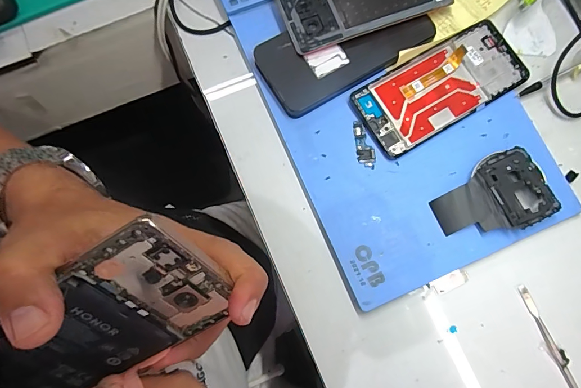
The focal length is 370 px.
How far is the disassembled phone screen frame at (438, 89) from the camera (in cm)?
35.6
